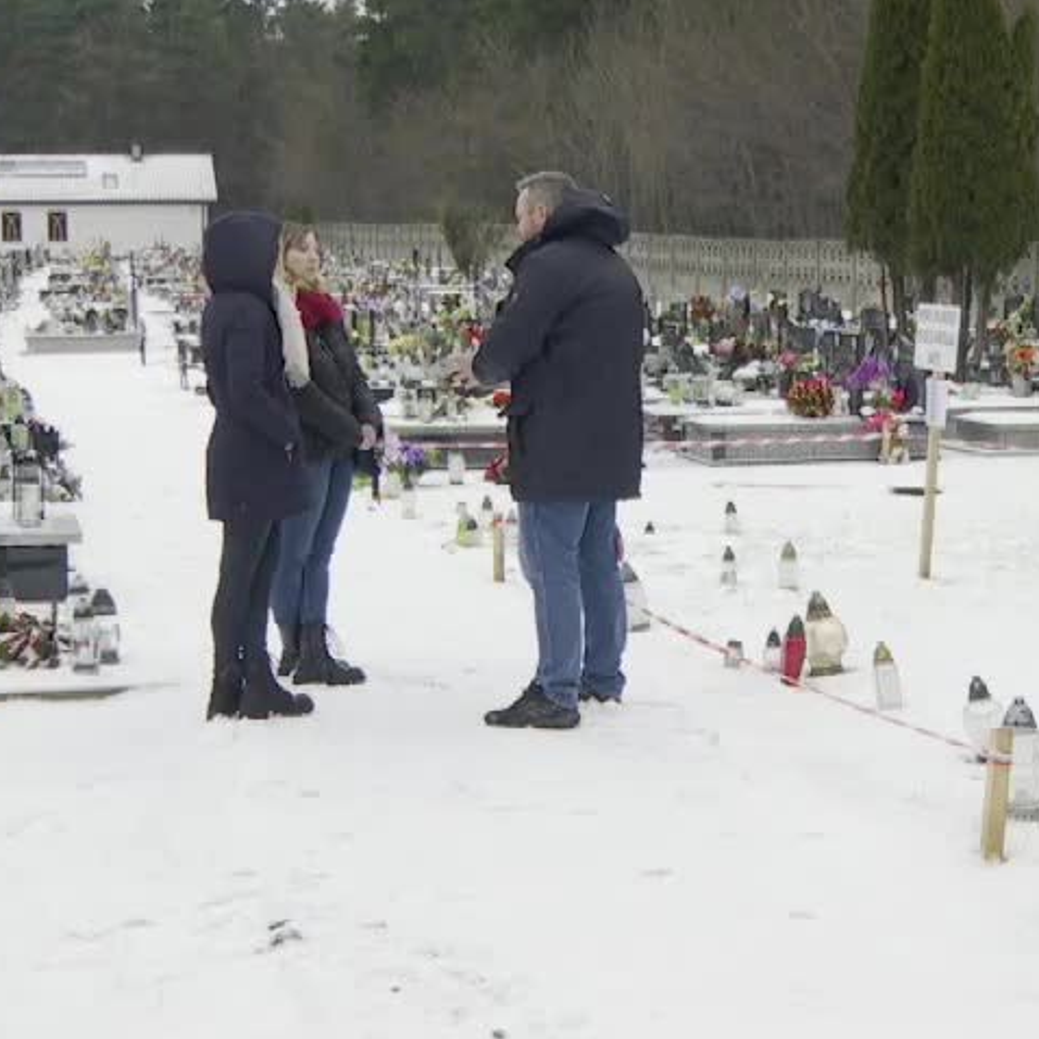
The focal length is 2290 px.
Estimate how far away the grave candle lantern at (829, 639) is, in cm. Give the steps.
Edges: (822, 592), (826, 676)
Physical size: about 36.5 cm
Apparent size = sqrt((826 - 822)^2 + (676 - 592)^2) = 84 px
Distance from the camera = focal length * physical size / apparent size = 2290 * 36.5 / 84 = 995.1 cm
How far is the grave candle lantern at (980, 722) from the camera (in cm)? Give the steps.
Edges: (987, 682), (974, 759)
Physical size: about 27.9 cm
Apparent size = sqrt((987 - 974)^2 + (759 - 682)^2) = 78 px
Distance from the camera = focal length * physical size / apparent size = 2290 * 27.9 / 78 = 819.1 cm
